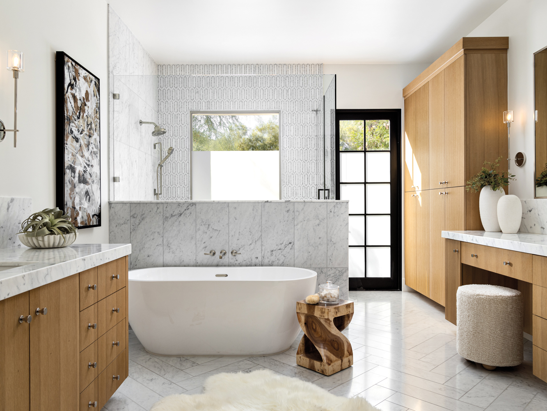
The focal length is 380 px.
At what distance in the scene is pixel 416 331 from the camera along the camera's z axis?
318 centimetres

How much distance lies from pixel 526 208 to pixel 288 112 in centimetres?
234

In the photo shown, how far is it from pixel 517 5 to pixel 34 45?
3552mm

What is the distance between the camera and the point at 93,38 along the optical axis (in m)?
2.92

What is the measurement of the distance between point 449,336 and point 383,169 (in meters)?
2.26

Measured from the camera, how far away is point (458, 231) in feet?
10.6

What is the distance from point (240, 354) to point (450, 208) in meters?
2.30

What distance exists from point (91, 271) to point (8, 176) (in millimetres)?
766

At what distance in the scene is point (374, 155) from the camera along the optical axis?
4.74m

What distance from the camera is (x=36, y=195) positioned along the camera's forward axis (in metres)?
2.16

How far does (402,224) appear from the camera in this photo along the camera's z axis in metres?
4.69

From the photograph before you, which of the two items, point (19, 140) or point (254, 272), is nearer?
point (19, 140)

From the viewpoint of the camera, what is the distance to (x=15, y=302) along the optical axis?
111 cm

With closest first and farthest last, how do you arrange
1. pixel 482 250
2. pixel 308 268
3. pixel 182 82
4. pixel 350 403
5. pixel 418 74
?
pixel 350 403 → pixel 482 250 → pixel 308 268 → pixel 182 82 → pixel 418 74

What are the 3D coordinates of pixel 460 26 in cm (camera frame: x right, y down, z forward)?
(183, -174, 373)

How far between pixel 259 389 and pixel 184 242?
1.54 metres

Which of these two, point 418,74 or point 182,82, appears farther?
point 418,74

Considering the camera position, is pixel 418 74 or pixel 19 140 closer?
pixel 19 140

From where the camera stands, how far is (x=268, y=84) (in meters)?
3.95

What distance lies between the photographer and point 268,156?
4.03m

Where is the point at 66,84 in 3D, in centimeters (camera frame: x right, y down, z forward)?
(-133, -78, 242)

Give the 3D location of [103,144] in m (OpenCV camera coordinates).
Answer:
(-1.41, -0.50, 3.12)

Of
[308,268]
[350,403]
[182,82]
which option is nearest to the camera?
[350,403]
